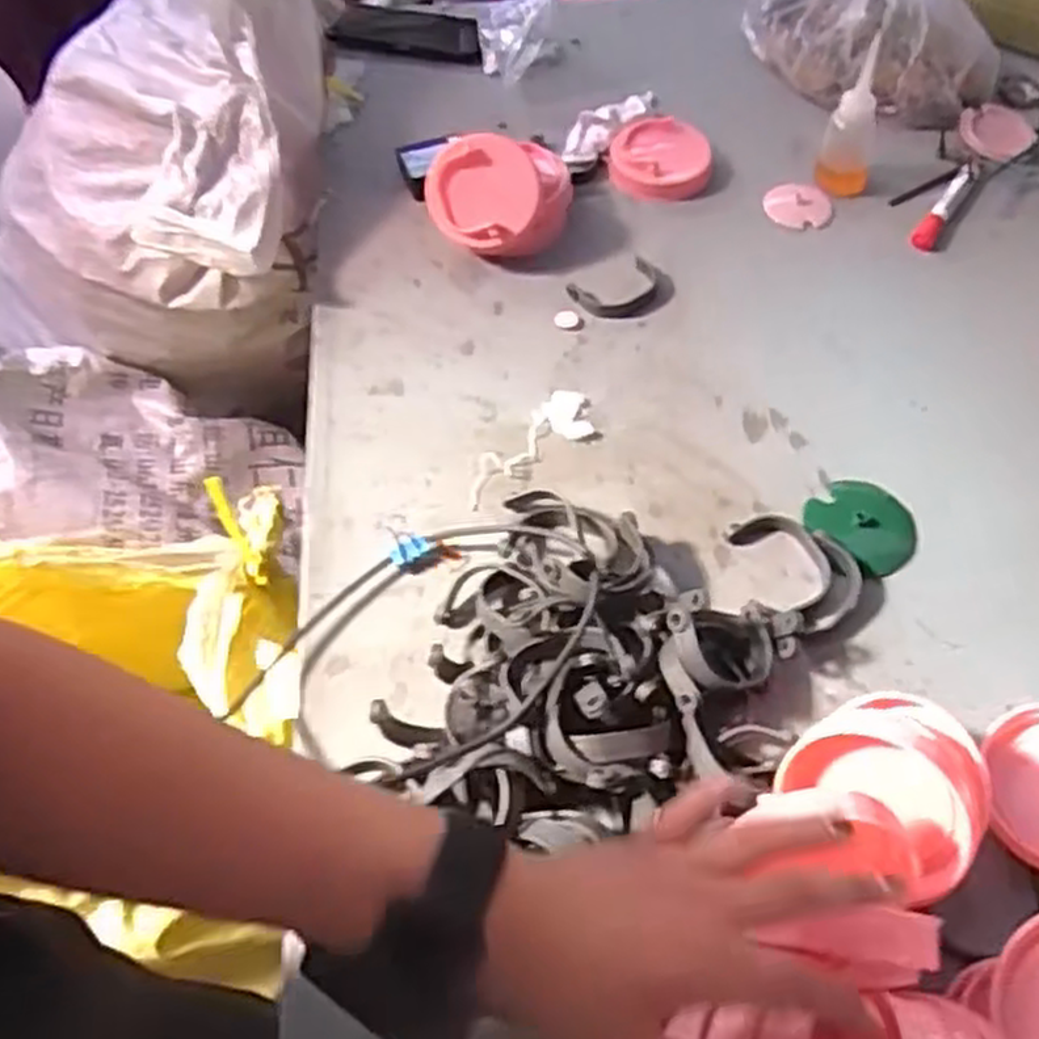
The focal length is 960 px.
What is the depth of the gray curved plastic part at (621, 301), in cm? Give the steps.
Opposite edges: (581, 311), (662, 271)
Actual size ≈ 7.8 cm
Size in the image = √((662 − 581)² + (311 − 271)²) = 90 px
Distance from the camera = focal length × actual size / size in the image = 960 × 7.8 / 90 = 83.2 cm
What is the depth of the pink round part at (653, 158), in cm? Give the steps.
Opposite edges: (607, 158), (713, 158)
Actual size ≈ 10.3 cm
Size in the image = 713 − 607 = 106 px
Distance from the camera = focal length × actual size / size in the image = 960 × 10.3 / 106 = 93.3 cm
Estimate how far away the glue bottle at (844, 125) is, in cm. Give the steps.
Opposite edges: (879, 30), (852, 198)
Actual size ≈ 15.4 cm
Size in the image = √((879 − 852)² + (198 − 30)²) = 170 px
Distance from the camera = focal length × actual size / size in the image = 960 × 15.4 / 170 = 87.0 cm
